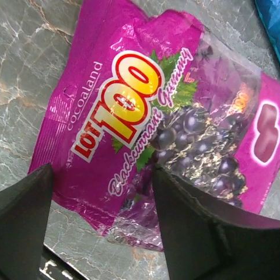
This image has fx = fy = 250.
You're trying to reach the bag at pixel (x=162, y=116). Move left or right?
right
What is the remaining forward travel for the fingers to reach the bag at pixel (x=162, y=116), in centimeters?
1.7 cm
